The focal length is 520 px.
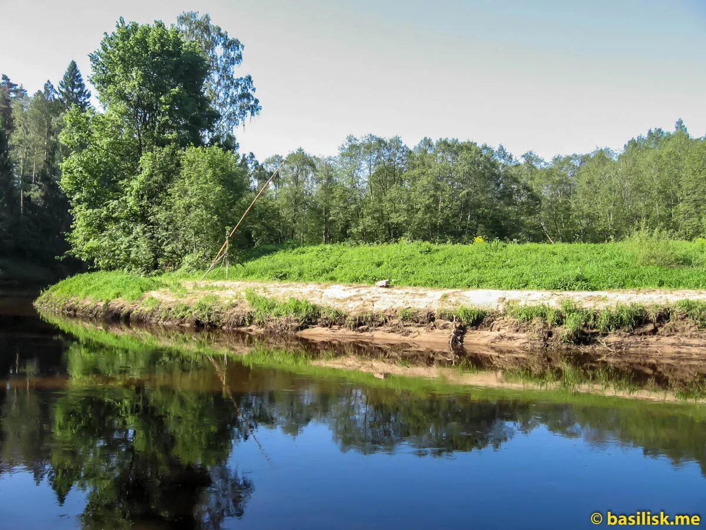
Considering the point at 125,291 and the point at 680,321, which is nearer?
the point at 680,321

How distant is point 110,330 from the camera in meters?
21.5

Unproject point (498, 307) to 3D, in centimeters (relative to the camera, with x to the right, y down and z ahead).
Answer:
(485, 140, 1739)

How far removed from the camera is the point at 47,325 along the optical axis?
880 inches

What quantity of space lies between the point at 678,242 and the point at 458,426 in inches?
828

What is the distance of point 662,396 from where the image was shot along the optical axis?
11539 millimetres

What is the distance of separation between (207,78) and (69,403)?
117 ft

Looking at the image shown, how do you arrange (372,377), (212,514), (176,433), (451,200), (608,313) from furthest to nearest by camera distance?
(451,200) > (608,313) > (372,377) > (176,433) > (212,514)

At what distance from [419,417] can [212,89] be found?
37.8m

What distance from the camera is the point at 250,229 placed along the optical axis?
117 ft

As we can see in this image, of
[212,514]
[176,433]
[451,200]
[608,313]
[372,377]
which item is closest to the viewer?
[212,514]

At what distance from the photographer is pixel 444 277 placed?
67.4 ft

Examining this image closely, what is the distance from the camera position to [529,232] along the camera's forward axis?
46.2 metres

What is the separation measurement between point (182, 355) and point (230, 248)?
1085 cm

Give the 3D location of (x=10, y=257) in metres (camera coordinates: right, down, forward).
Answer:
(-32.19, -0.75, 49.00)

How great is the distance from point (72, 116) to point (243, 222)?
40.3ft

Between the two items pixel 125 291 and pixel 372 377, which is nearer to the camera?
pixel 372 377

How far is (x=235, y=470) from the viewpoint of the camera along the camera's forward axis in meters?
7.65

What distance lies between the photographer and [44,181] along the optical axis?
172 ft

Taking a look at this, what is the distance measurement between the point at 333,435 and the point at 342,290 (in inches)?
446

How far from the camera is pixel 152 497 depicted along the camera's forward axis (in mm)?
6652

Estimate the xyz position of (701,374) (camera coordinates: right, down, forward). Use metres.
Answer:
(8.99, 2.83, 13.45)

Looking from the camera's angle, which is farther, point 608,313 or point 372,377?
point 608,313
